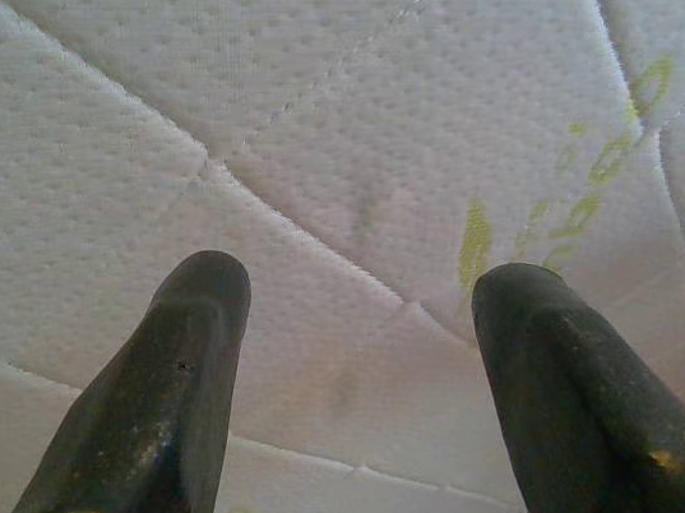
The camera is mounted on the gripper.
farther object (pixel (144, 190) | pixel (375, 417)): pixel (375, 417)
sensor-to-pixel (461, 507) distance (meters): 0.402
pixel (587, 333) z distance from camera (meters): 0.070
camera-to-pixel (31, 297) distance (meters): 0.145
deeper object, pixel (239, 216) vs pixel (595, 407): pixel (239, 216)
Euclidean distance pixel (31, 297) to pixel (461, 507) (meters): 0.365
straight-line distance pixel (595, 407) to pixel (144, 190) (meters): 0.115
